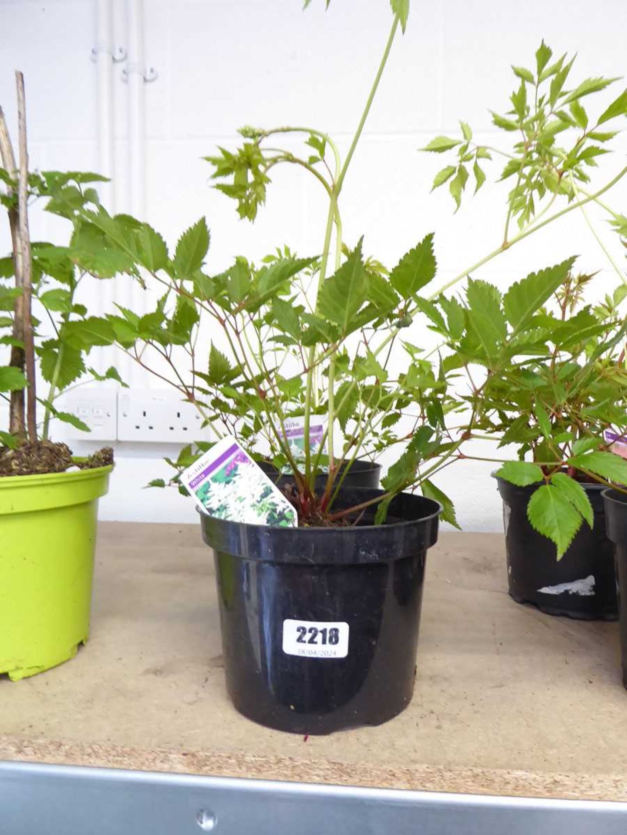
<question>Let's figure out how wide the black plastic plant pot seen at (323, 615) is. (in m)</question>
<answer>Roughly 0.19 metres.</answer>
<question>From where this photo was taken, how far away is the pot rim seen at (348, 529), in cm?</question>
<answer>65 centimetres or so.</answer>
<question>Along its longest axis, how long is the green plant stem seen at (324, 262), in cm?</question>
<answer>close to 36 centimetres</answer>
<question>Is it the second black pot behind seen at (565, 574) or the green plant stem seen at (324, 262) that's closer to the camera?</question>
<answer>The green plant stem is the nearer one.</answer>
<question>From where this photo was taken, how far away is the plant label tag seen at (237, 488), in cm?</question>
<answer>Its depth is about 71 centimetres.</answer>
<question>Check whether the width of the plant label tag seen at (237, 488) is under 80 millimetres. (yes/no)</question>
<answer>yes</answer>
